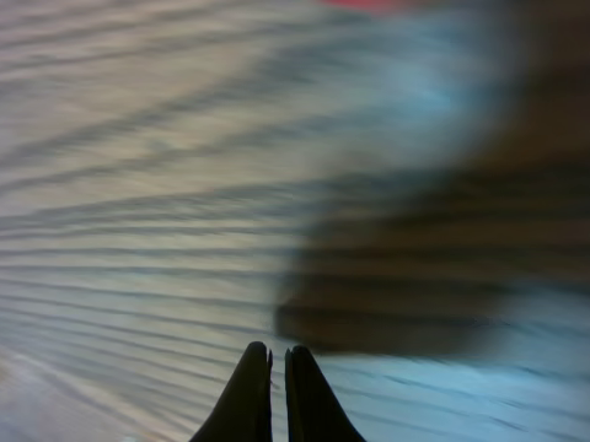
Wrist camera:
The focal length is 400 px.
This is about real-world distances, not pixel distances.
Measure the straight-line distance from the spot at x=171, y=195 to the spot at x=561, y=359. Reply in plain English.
Straight line: 9 cm.
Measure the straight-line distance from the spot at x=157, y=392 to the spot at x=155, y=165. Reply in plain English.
Straight line: 9 cm.
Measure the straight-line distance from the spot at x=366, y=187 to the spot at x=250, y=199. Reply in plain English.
Straight line: 3 cm.
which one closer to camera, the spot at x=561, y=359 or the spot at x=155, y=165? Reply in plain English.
That's the spot at x=561, y=359.
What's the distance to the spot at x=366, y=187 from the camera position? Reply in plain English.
8 cm from the camera.
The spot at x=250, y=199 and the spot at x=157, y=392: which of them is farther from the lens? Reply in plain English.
The spot at x=157, y=392 is more distant.
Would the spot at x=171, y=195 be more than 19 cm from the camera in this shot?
No.
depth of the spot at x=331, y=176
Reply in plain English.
Estimated at 8 cm.
